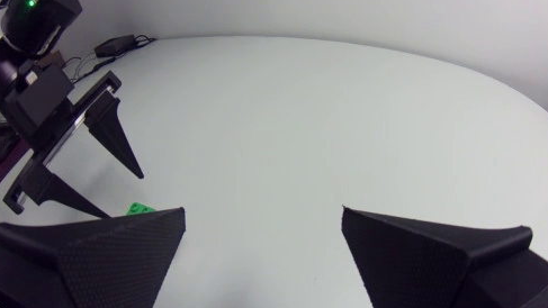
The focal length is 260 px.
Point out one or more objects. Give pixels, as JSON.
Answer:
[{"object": "green brick", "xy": [140, 207]}]

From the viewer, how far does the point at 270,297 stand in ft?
0.697

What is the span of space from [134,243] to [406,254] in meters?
0.083

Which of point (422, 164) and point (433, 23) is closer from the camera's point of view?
point (422, 164)

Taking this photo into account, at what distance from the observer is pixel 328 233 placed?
0.256m

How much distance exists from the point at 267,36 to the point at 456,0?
22.25 inches

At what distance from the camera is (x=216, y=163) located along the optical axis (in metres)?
0.351

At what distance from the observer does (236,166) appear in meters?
0.342

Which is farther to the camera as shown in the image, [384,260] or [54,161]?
[54,161]

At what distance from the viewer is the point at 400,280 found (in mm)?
66

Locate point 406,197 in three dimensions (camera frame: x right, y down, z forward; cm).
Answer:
(15.7, 5.2, 27.2)

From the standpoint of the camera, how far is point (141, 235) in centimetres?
7.2

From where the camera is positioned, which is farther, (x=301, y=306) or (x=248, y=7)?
(x=248, y=7)

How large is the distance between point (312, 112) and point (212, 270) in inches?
11.17

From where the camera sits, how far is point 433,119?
1.203 feet

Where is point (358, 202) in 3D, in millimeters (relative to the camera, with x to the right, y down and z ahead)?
(96, 56, 278)

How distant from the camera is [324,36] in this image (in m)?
0.668

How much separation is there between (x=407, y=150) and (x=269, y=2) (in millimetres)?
585
